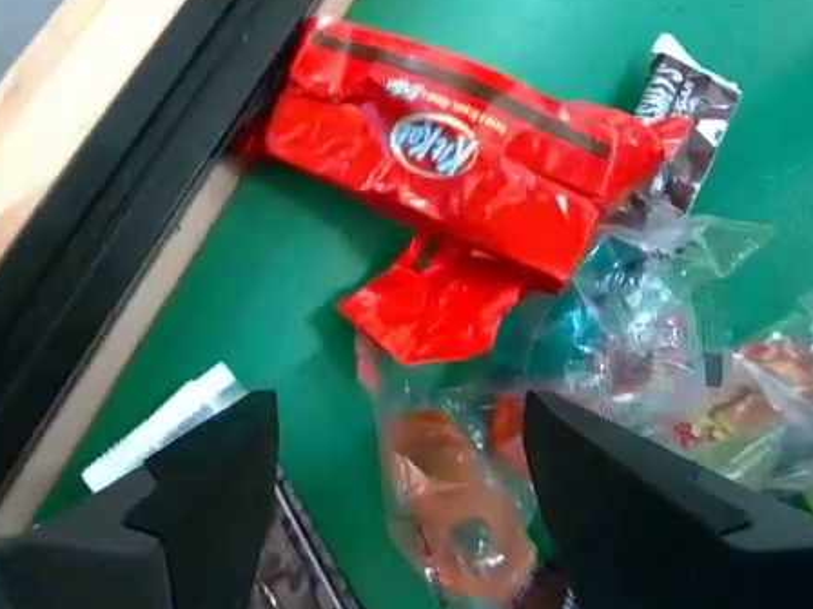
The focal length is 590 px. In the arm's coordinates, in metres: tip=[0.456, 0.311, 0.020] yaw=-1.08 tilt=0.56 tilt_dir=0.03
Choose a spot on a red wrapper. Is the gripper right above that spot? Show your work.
Red wrapper: pixel (470, 160)
Where the gripper would land: (384, 419)
Gap right in the picture ≈ 0.011 m
Gap up in the picture ≈ 0.050 m
Picture right, in the arm's axes = (cos(yaw), sin(yaw)) = (cos(-1.08), sin(-1.08)) = (0.471, -0.882)
Picture up, in the arm's axes = (-sin(yaw), cos(yaw)) = (0.882, 0.471)
Move = gap right · picture right + gap up · picture up = 0.011 · (0.471, -0.882) + 0.050 · (0.882, 0.471) = (0.049, 0.014) m
New position = tip + move = (0.456, 0.311) + (0.049, 0.014) = (0.505, 0.325) m
Length of the move = √(0.049² + 0.014²) = 0.051 m
Lined up (within 0.02 m)? 0.051 ≥ 0.02, so no
